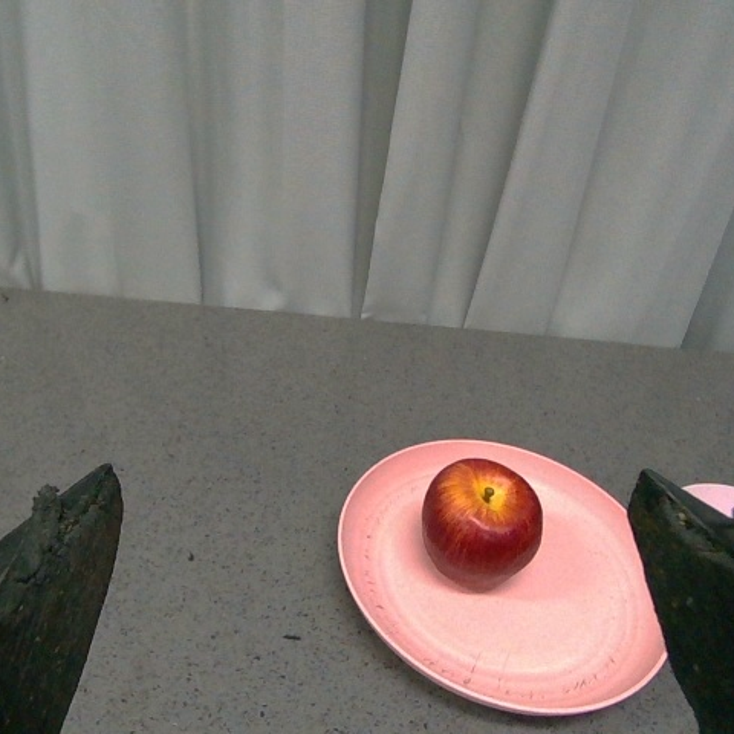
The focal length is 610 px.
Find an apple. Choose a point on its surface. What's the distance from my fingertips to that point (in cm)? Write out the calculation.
Where the fingertips would meet: pixel (376, 487), depth ≈ 10.2 cm
Apple: pixel (483, 511), depth ≈ 39.1 cm
Ahead = object depth − fingertip depth = 39.1 − 10.2 = 28.9 cm
Right of the fingertips ≈ 9.9 cm
Down from the fingertips ≈ 6.8 cm
Straight-line distance = √(ahead² + right² + down²) = √(28.9² + 9.9² + 6.8²) = 31.3 cm
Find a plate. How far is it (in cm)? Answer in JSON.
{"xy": [565, 638], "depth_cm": 39.2}
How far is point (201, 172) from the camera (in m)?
0.682
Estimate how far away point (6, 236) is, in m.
0.754
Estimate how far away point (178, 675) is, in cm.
36.3
